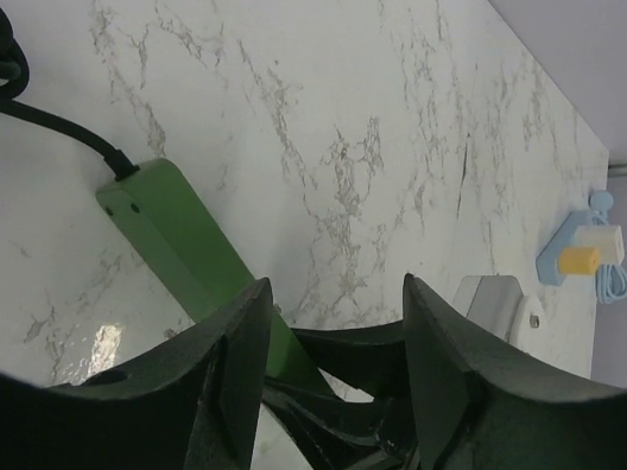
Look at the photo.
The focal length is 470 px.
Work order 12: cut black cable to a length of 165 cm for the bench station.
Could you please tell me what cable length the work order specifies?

The work order specifies a cable length of 165 cm.

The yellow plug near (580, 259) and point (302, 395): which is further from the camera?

the yellow plug near (580, 259)

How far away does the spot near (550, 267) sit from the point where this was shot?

approx. 63 centimetres

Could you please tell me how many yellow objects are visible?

Just one

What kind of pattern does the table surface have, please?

Grey, marble-like veining

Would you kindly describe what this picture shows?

A black gripper is over a pale, veined surface with a long green block attached to a black cable, and some blue, white and yellow items sit near the far edge.

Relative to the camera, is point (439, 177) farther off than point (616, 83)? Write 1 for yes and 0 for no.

0

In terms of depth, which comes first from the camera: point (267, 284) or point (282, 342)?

point (267, 284)

